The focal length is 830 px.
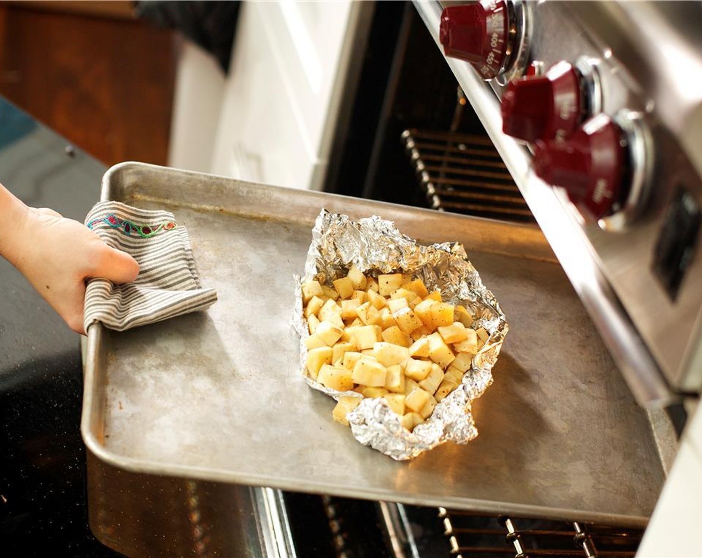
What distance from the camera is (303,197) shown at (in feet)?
3.53

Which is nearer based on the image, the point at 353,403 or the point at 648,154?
the point at 648,154

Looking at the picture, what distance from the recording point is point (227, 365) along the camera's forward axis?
871 mm

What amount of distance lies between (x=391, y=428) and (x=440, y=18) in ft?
1.50

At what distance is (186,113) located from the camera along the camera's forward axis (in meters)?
2.33

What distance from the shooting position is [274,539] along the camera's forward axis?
0.96 metres

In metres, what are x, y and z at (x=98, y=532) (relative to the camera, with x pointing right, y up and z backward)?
(-0.27, -0.27, -0.88)

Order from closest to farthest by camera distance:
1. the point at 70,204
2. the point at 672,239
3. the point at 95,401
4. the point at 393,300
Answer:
the point at 672,239 → the point at 95,401 → the point at 393,300 → the point at 70,204

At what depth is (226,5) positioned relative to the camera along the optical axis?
2.11 meters

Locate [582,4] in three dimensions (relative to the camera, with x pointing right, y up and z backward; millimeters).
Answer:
(191, 226, -684)

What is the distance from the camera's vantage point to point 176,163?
2.46 m

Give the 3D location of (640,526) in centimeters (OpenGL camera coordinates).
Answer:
(29, -25, -83)

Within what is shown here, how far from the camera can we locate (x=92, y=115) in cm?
287

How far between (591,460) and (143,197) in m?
0.62

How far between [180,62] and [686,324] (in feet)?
7.55

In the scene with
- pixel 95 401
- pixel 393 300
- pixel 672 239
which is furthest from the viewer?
pixel 393 300

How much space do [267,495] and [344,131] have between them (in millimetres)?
715

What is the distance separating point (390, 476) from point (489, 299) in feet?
0.91

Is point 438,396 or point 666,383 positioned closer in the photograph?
point 666,383

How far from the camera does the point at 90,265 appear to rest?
0.88 meters

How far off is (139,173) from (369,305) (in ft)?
1.13

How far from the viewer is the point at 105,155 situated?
2748 millimetres

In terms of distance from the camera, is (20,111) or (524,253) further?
(20,111)
